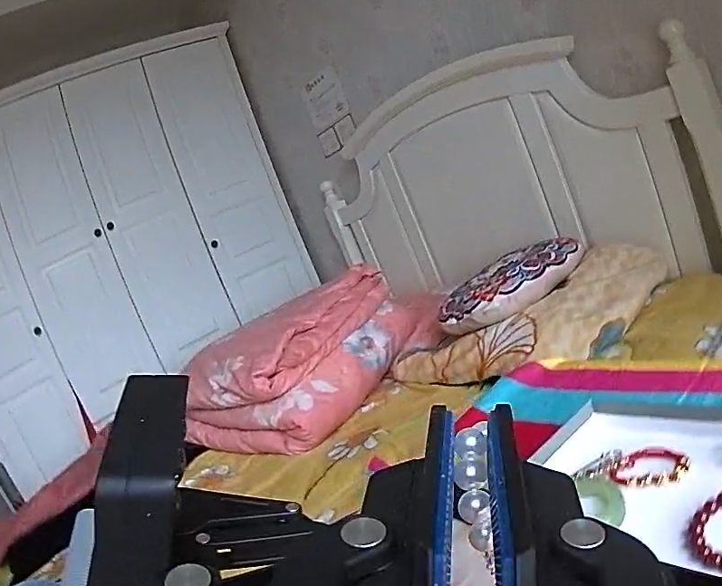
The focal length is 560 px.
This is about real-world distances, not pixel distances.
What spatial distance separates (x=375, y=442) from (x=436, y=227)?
0.877 m

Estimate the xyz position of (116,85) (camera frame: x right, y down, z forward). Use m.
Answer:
(-1.134, -0.904, 2.224)

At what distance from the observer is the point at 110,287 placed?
2186mm

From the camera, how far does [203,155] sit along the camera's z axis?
7.926 ft

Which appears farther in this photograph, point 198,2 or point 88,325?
point 198,2

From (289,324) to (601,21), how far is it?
1.034 m

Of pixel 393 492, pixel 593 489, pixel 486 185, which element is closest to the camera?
pixel 393 492

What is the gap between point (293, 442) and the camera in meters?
1.235

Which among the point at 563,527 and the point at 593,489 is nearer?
the point at 563,527

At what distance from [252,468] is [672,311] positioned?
39.29 inches

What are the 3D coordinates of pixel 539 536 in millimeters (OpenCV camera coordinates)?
(26, 38, 77)

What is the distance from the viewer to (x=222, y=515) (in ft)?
0.879

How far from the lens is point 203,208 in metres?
2.402

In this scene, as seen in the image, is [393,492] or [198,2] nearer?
[393,492]

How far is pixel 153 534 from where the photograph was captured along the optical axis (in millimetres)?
169

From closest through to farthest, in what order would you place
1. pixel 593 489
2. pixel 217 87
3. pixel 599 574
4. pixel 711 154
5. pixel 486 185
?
pixel 599 574
pixel 593 489
pixel 711 154
pixel 486 185
pixel 217 87

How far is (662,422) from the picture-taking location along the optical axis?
422 millimetres

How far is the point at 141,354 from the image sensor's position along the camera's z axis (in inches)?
87.74

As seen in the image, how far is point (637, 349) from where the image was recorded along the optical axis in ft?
3.143

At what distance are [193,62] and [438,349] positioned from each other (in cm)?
190.7

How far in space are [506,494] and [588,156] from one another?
129.0 centimetres

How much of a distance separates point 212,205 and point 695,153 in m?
1.976

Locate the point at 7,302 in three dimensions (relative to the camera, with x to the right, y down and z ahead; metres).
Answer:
(-1.466, 0.040, 1.962)
